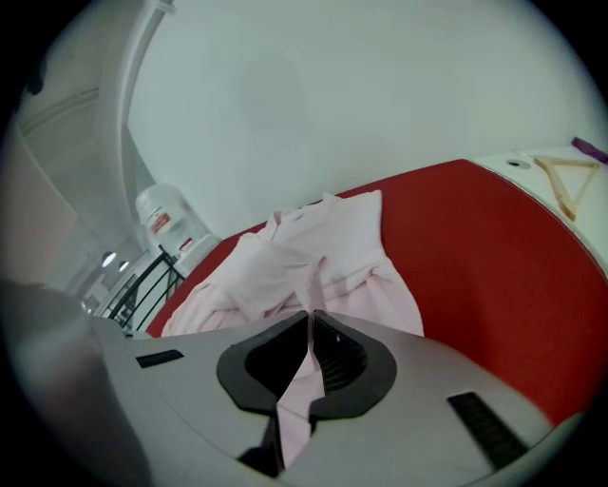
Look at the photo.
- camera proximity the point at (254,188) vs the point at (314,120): the point at (314,120)
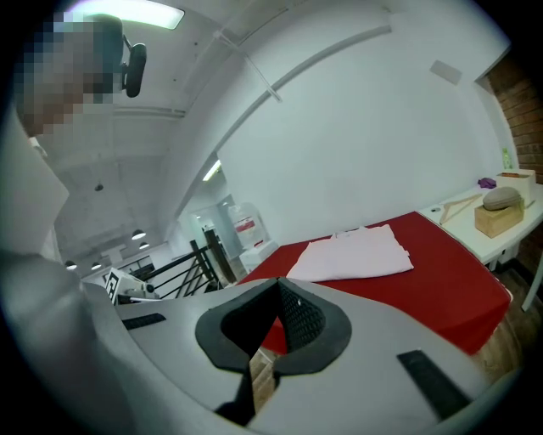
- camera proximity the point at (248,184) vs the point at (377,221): the point at (377,221)
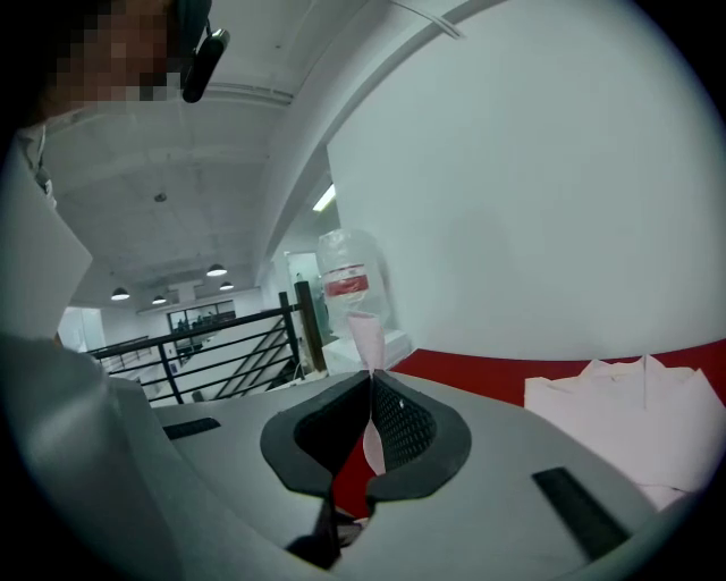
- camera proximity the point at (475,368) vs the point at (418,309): the point at (475,368)
